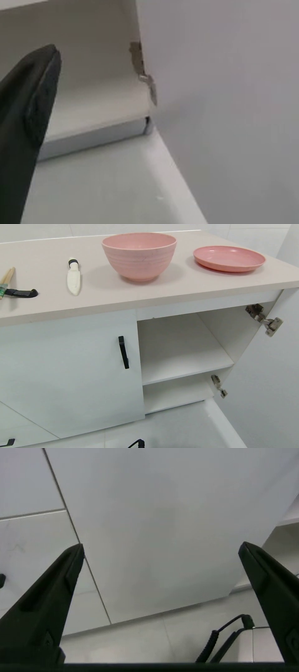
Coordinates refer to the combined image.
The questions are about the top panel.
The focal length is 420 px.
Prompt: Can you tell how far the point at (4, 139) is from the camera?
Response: 3.5 inches

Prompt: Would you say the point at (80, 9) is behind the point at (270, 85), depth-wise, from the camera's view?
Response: Yes

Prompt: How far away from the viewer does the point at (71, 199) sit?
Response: 29.7 inches

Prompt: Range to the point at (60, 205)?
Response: 29.5 inches

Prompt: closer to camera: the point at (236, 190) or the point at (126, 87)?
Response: The point at (236, 190)

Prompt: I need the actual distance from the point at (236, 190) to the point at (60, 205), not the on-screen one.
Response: 16.5 inches

